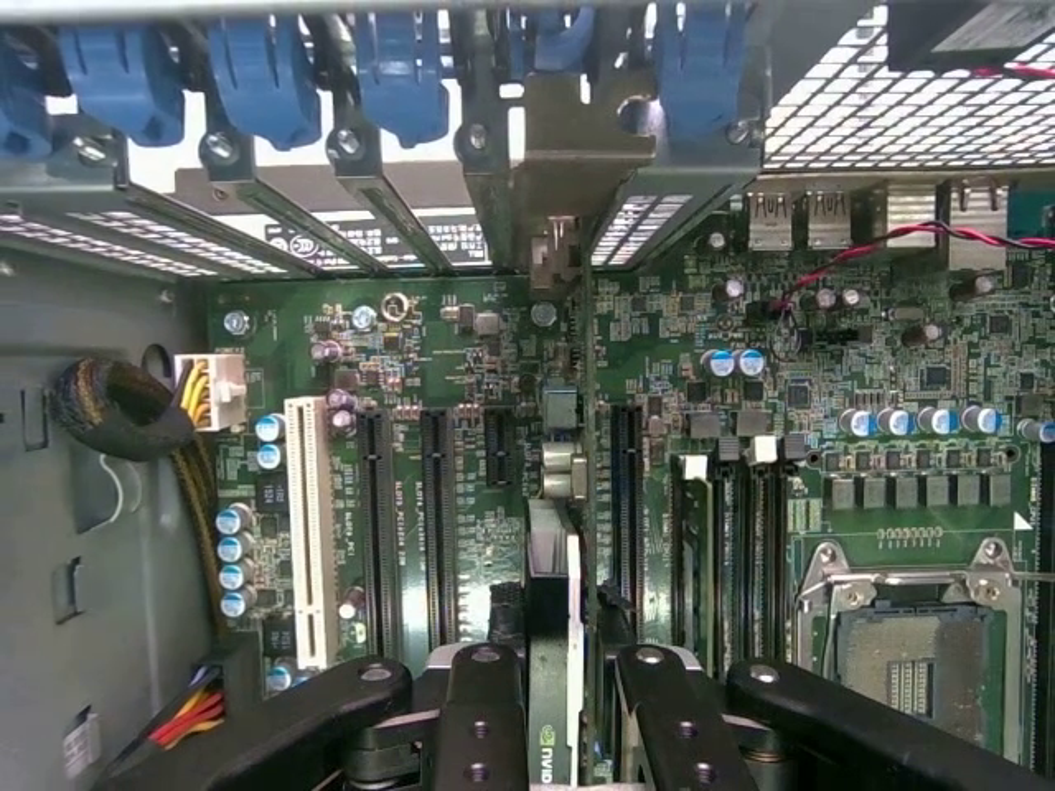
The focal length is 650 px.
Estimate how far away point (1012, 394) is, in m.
0.214
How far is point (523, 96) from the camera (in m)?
0.100
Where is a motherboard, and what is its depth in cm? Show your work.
Position in the image: (815, 490)
Edge pixels: (218, 465), (1041, 504)
Apparent size = sqrt((1041 - 218)^2 + (504 - 465)^2) = 824 px
Physical size ≈ 27.6 cm
Depth = focal length * physical size / apparent size = 650 * 27.6 / 824 = 21.8 cm
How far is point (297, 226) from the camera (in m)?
0.139
